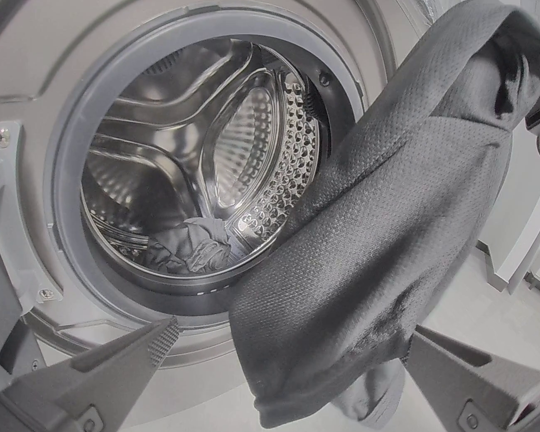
How far are pixel 148,55 and pixel 211,362 from each other, in meters? Reply in plain English.
=> I'd say 0.376 m.
Let me know whether pixel 211,362 is farther from the camera than 0.1 m. Return a boolean.
=> true
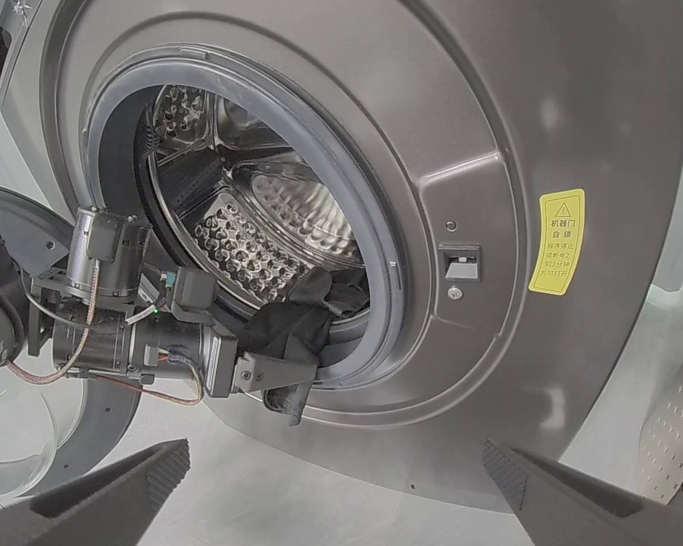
How far are pixel 396,347 and pixel 529,129 from each other, in meters? Reply in plain English.
=> I'd say 0.168 m.
Let me know whether pixel 396,347 is farther from the camera than 0.1 m. Return a boolean.
=> true
